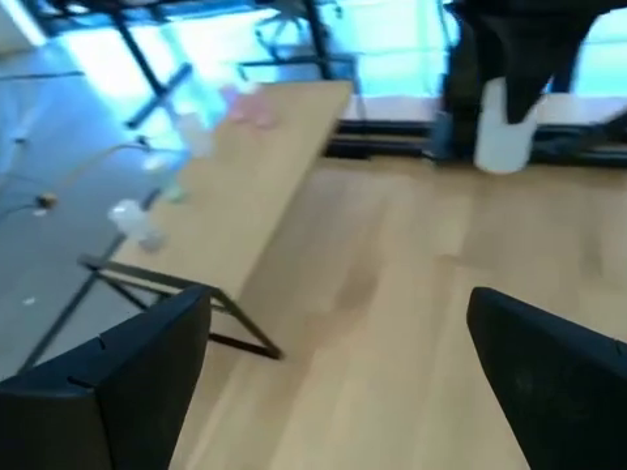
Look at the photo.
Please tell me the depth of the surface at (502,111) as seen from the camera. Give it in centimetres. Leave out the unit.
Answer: 28.4
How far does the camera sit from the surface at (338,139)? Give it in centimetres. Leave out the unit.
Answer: 76.6
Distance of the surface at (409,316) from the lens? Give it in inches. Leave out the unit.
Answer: 20.7
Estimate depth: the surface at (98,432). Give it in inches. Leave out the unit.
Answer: 2.4
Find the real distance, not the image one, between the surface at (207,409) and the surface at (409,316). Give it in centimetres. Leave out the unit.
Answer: 27.5
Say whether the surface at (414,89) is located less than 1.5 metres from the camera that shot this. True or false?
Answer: False
